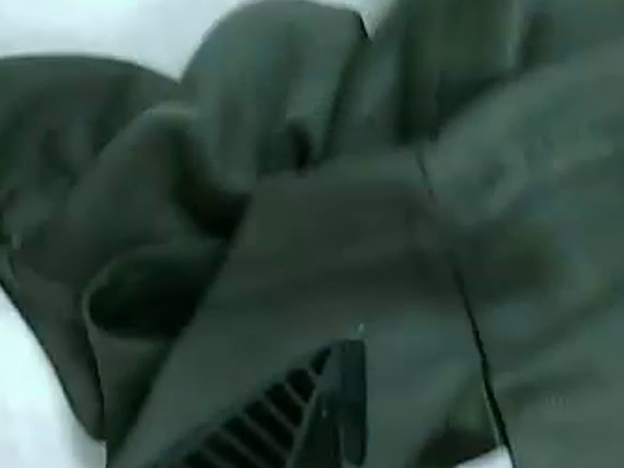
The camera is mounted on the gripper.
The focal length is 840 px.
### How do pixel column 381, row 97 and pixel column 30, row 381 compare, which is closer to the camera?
Pixel column 381, row 97 is in front.

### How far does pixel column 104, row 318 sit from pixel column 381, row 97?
Estimated: 8 cm.

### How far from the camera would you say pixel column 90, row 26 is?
The depth is 19 cm.

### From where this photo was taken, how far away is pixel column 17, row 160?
About 19 cm.

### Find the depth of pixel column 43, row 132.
I'd estimate 18 cm.

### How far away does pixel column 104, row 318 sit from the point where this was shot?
I'd estimate 19 cm.

